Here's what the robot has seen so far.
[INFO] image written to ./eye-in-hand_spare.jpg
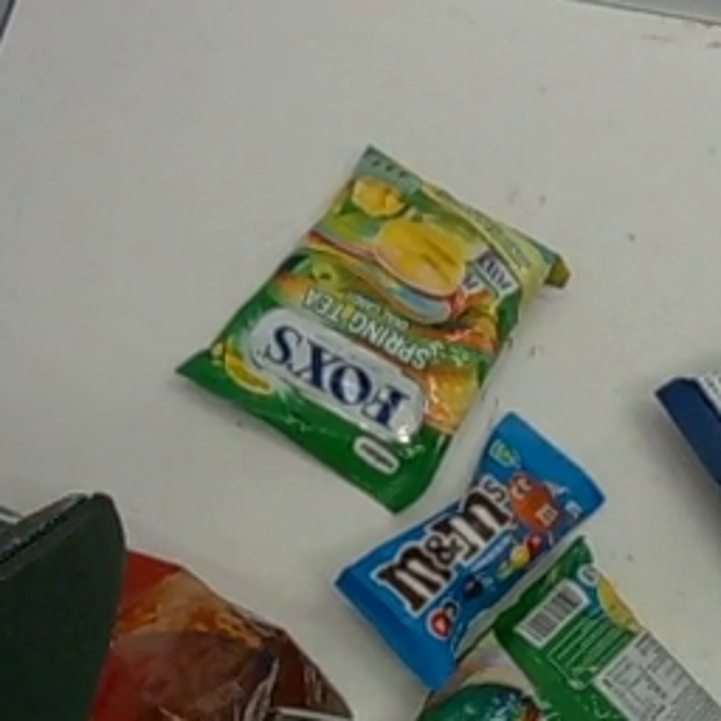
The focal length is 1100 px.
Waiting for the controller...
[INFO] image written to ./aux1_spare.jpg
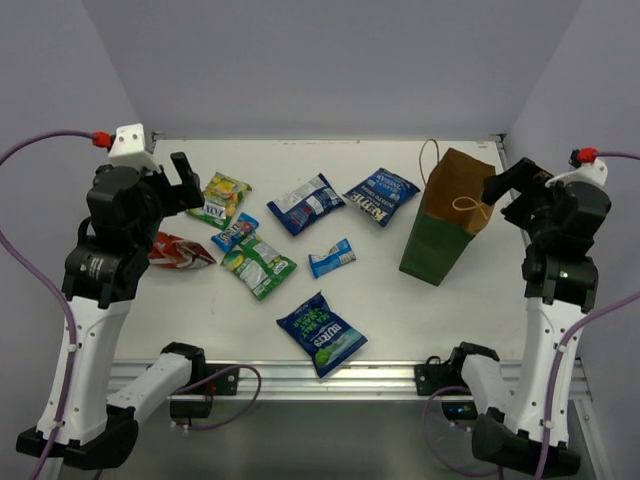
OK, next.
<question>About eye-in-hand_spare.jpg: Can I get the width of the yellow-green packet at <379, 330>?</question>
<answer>Around 12.2 cm across.</answer>
